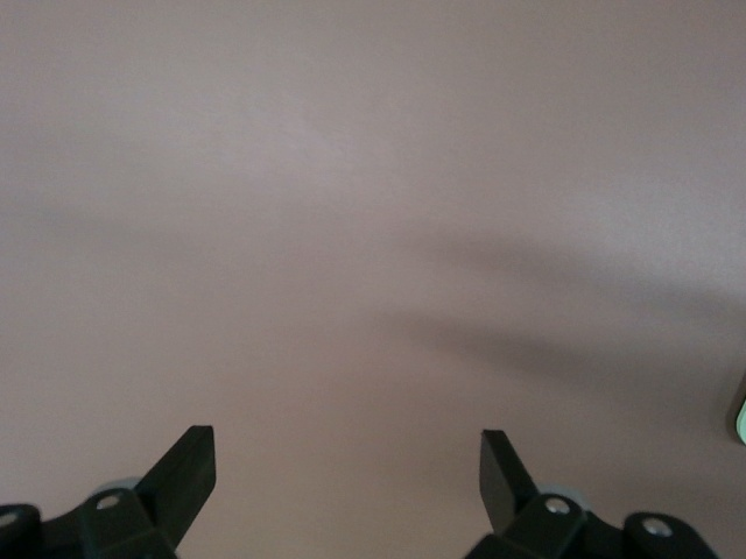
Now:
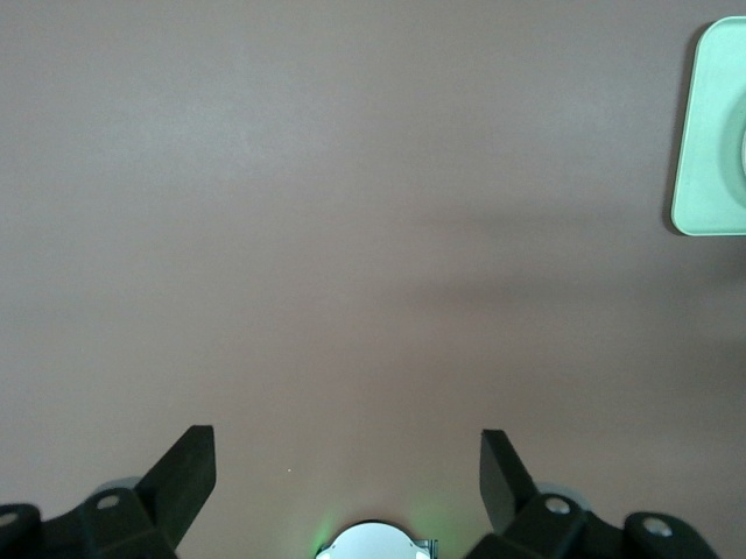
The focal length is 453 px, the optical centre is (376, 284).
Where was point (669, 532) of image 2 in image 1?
on the gripper
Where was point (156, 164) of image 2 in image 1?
[164, 208]
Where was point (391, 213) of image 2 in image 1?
[413, 333]
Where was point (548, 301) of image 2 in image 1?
[566, 475]
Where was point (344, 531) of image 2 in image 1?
out of view
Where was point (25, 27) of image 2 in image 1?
[62, 25]
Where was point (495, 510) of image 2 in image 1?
on the gripper
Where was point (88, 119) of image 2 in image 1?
[102, 139]
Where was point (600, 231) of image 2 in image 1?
[649, 415]
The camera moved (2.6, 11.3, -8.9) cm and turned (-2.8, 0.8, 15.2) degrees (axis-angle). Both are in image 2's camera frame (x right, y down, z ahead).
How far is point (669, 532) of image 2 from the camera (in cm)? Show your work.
In image 1: it moves with the camera, so can't triangulate
Estimated depth ~ 9.3 cm
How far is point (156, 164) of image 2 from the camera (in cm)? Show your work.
In image 1: (164, 208)
Lens distortion: small
Corrected for the turn = (164, 208) rotated by (2.8, -0.8, -15.2) degrees = (139, 245)
Parallax in y = 245 - 164 = 81 px
Pixels from centre = 245 - 284 = -39 px
Depth = (focal length * move down - pixels from centre * move ahead) / parallax = (453 * 11.3 - (-39) * (-8.9)) / 81 = (5118.9 - 347.1) / 81 = 4771.8 / 81 = 58.9 cm
